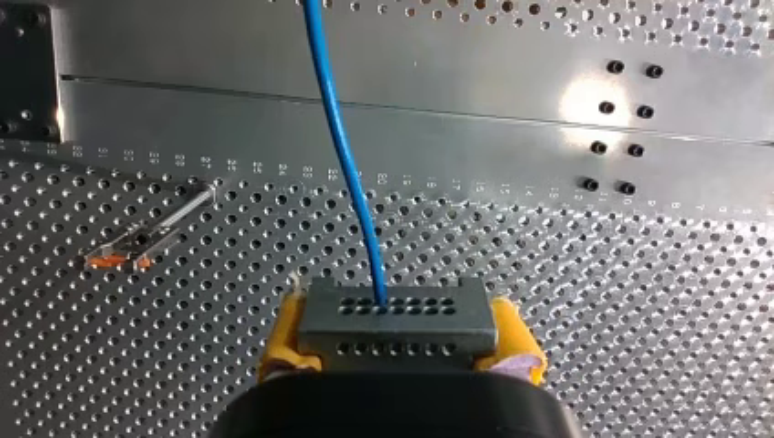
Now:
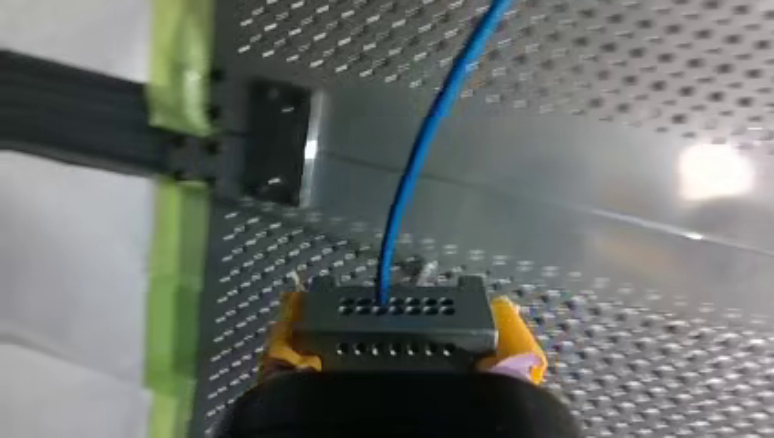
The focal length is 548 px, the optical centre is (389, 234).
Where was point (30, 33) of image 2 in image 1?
out of view
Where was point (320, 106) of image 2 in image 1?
[55, 23]
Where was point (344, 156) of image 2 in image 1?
[95, 78]
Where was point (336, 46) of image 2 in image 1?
out of view
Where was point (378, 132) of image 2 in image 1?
[127, 47]
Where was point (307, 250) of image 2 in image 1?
[79, 189]
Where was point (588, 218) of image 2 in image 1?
[359, 113]
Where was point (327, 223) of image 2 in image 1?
[93, 156]
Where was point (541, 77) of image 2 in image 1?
out of view
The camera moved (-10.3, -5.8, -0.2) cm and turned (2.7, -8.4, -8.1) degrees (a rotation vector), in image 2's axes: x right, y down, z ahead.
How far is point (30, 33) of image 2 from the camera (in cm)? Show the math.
Same point in image 1: out of view, so can't triangulate
Depth by eye ≈ 46.5 cm
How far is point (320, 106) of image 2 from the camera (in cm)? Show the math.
Same point in image 1: (55, 23)
Lens distortion: small
Corrected for the turn = (55, 23) rotated by (-2.7, 8.4, 8.1) degrees = (189, 30)
Shift in x = 189 - 320 = -131 px
Pixels from centre = 189 - 389 = -200 px
Depth = (focal length × move right - pixels from centre × move ahead) / shift = (548 × (-10.3) - (-200) × (-0.2)) / (-131) = (-5644.4 - 40) / (-131) = -5684.4 / (-131) = 43.4 cm
